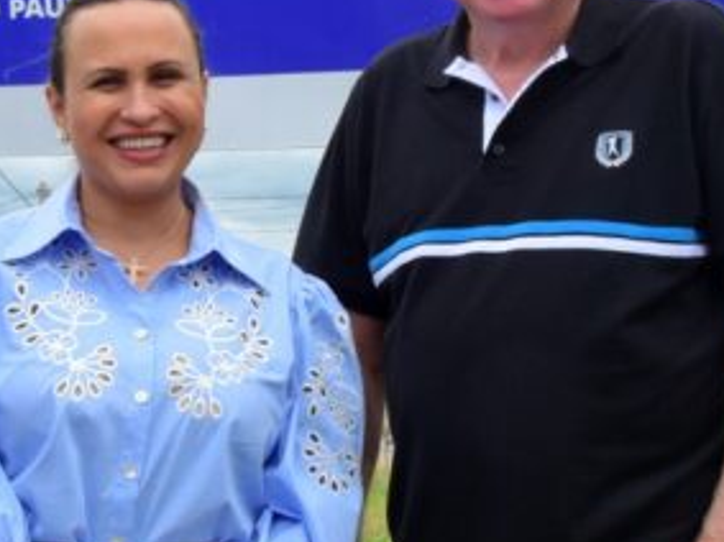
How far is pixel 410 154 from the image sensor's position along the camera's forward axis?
10.0 ft

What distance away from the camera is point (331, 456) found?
9.19ft

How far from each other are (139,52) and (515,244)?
2.17 ft

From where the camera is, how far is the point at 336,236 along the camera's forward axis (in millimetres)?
3236

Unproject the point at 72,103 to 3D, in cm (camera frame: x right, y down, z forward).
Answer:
(-44, -26, 278)

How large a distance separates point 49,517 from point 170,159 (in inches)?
22.5

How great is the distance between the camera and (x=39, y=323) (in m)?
2.69

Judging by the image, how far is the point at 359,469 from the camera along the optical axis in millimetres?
2959

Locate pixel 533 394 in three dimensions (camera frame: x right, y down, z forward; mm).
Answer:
(262, 191, 2863)

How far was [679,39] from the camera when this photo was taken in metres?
2.91

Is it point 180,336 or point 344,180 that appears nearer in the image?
point 180,336

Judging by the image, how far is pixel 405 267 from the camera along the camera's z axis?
303 cm

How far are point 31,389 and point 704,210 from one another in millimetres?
1064

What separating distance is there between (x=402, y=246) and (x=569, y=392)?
1.25 ft

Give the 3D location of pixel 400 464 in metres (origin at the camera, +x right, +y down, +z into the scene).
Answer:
(0.06, 0.32, 3.09)

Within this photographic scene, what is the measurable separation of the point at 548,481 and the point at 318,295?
1.50ft

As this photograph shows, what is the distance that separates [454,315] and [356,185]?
397mm

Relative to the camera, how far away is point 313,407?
2.81m

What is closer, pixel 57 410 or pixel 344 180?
pixel 57 410

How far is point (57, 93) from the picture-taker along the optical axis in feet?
9.32
